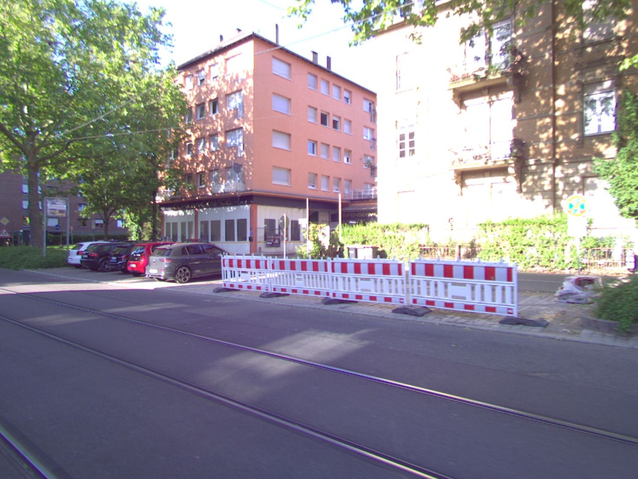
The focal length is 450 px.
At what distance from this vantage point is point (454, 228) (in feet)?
69.1

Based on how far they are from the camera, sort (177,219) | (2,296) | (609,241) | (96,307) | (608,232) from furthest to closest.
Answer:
(177,219), (609,241), (608,232), (2,296), (96,307)

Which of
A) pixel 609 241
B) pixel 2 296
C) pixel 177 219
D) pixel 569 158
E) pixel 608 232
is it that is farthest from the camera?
pixel 177 219

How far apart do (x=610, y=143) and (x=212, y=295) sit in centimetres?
1695

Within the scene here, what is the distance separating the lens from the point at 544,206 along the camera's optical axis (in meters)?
19.9

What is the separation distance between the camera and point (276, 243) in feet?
116

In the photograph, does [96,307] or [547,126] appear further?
[547,126]

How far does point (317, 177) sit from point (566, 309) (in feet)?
103

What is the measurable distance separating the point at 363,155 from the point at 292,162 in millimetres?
11434

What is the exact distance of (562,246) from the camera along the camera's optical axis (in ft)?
53.8

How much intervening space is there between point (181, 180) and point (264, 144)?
7.38 meters

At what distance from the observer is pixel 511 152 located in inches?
775

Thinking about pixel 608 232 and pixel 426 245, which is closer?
pixel 608 232

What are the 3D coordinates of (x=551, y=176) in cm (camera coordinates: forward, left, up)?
(1968, -1016, 270)

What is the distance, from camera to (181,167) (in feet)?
117

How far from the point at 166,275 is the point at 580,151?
17.7m

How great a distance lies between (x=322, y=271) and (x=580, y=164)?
14.2 m

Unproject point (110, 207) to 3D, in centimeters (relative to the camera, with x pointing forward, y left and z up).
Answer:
(4213, 1970, 296)

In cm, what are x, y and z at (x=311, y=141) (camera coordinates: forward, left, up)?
(3882, 65, 834)

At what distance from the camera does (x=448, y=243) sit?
64.2 feet

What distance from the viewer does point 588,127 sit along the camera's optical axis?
19.4 meters

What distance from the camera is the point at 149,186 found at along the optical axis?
34.3m

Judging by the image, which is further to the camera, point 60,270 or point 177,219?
point 177,219
